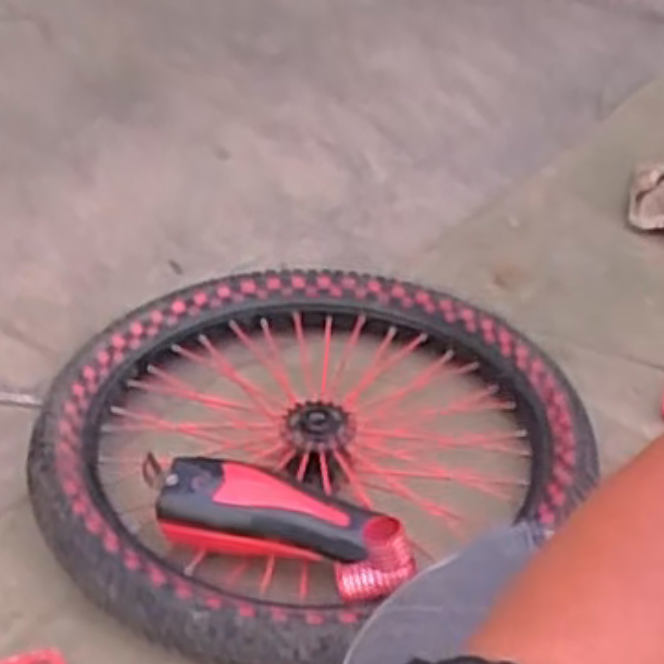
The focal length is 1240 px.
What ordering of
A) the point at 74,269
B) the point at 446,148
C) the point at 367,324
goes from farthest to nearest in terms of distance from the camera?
the point at 446,148, the point at 74,269, the point at 367,324

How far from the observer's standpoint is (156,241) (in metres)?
1.455

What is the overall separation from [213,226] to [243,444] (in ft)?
1.469

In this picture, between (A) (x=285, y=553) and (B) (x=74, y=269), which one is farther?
(B) (x=74, y=269)

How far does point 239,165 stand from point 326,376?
0.390 metres

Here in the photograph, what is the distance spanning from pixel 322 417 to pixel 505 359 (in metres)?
0.189

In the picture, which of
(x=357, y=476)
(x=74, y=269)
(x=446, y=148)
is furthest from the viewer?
(x=446, y=148)

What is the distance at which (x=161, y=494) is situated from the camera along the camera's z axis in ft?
3.287

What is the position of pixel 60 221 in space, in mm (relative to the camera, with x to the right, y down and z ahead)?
(-314, -127, 1468)

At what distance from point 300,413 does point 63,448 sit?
0.687 feet

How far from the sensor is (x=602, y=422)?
114.5cm

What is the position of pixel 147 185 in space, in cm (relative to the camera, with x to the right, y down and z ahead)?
(-22.7, -17.8, 156.0)

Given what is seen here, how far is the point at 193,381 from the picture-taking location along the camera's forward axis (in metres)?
1.174

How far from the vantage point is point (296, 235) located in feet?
4.754

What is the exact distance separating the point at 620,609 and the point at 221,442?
85.2 cm

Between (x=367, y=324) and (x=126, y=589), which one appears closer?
(x=126, y=589)

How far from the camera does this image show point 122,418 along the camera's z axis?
1.130 metres

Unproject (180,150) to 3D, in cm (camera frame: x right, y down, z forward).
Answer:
(-19.5, -23.2, 164.4)

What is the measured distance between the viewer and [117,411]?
1.134 m

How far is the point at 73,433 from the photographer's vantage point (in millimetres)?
1105

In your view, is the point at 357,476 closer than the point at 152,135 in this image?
Yes

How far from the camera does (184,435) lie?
1.119 meters

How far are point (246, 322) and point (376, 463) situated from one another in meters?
0.242
